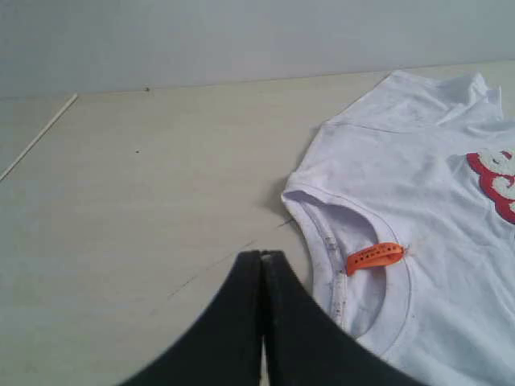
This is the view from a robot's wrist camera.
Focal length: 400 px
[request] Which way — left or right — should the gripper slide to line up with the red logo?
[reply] right
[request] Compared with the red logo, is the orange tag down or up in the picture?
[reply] down
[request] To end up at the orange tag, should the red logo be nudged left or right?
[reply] left
